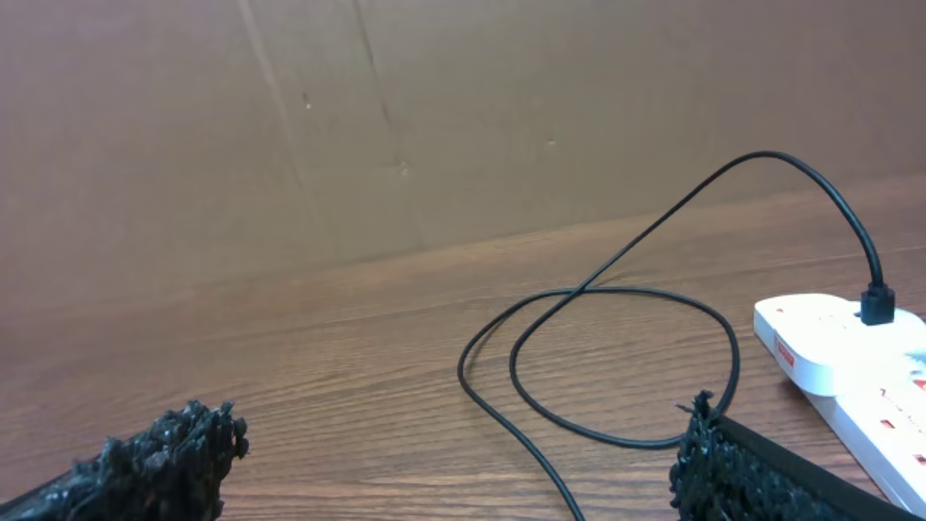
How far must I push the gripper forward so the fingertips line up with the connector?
15 cm.

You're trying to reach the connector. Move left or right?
Right.

